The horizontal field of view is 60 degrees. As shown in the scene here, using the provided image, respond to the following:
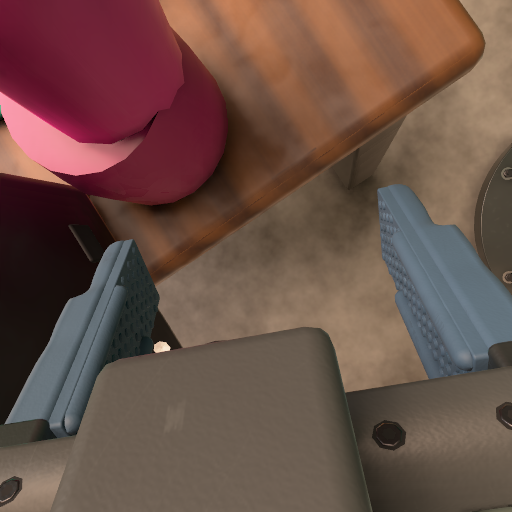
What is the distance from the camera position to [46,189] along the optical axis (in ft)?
0.956

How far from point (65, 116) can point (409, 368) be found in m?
0.976

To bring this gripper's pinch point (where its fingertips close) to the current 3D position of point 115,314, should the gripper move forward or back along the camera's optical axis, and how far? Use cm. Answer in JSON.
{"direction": "back", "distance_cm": 3.5}

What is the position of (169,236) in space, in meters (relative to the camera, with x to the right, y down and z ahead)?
(-0.067, -0.015, 0.341)

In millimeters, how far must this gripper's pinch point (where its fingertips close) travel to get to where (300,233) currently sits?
890

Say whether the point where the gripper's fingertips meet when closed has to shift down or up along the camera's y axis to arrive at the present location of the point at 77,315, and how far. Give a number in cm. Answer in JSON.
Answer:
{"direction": "down", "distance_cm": 2.0}

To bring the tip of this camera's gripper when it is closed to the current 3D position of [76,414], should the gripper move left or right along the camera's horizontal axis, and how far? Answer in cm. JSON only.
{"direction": "left", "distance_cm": 4.1}

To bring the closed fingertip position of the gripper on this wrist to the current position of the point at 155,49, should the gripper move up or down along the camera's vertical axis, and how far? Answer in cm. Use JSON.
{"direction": "up", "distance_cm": 9.1}

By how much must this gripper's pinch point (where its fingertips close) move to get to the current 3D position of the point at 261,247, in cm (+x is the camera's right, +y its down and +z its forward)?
(1.2, -1.7, 90.1)

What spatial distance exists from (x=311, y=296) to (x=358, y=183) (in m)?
0.283

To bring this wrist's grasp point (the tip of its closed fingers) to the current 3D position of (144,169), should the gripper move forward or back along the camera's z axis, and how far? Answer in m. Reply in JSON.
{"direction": "forward", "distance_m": 0.097}

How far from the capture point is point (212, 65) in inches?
12.94

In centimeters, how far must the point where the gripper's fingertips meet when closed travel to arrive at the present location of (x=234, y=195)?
17.8

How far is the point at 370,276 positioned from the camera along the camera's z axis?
3.332 feet

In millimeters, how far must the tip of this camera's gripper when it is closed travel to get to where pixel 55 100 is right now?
105

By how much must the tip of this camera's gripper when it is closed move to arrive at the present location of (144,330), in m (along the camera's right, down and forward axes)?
(-0.039, 0.028, -0.012)

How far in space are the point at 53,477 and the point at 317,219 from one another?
3.229 ft

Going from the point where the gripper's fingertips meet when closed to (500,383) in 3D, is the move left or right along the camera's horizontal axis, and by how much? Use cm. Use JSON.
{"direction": "right", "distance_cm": 3.6}

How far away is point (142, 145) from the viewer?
9.40 inches

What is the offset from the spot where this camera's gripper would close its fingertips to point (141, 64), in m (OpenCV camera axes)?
(-0.051, -0.080, 0.033)
